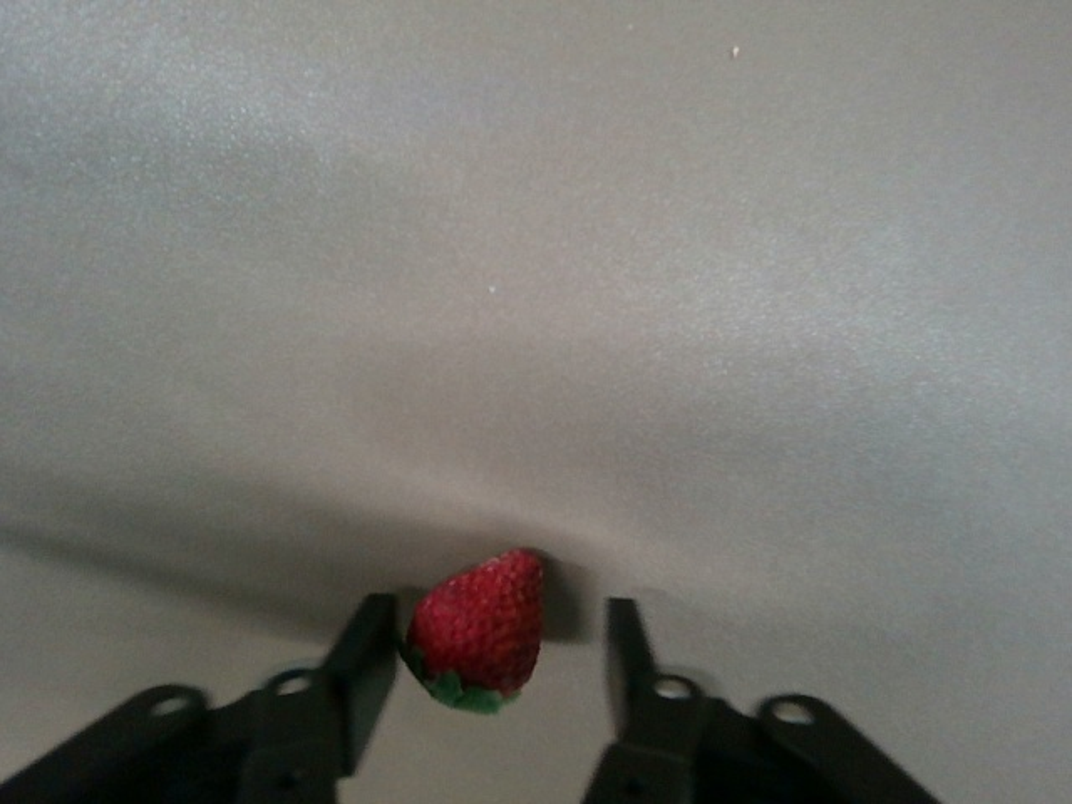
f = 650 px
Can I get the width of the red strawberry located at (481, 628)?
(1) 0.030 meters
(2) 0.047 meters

(1) 0.030 meters

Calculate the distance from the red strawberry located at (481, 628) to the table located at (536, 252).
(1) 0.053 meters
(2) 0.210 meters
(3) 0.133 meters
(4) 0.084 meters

(4) 0.084 meters

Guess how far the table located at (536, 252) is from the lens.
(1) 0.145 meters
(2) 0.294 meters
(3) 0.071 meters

(1) 0.145 meters

